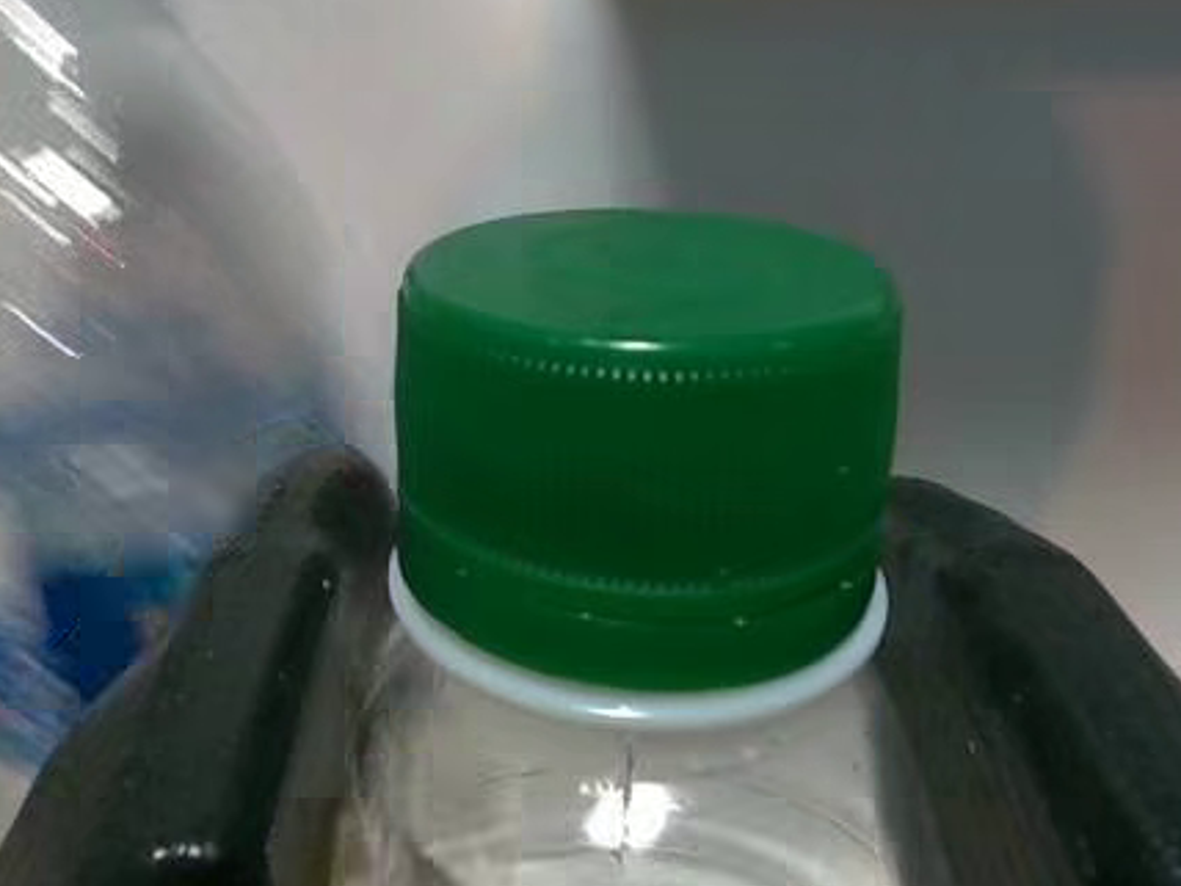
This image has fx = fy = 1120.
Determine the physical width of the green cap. 3 cm.
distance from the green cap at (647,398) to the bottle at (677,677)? 2 cm.
